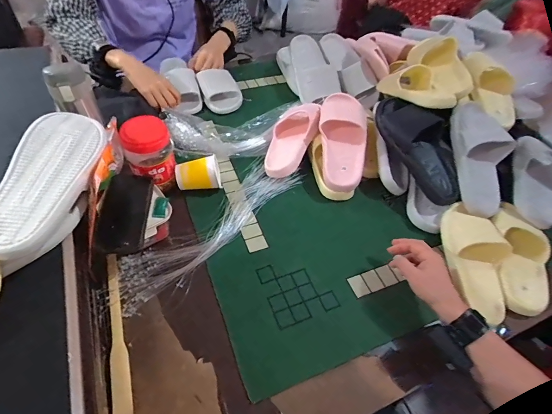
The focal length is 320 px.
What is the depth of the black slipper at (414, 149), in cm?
70.9
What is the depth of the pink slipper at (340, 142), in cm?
73.1
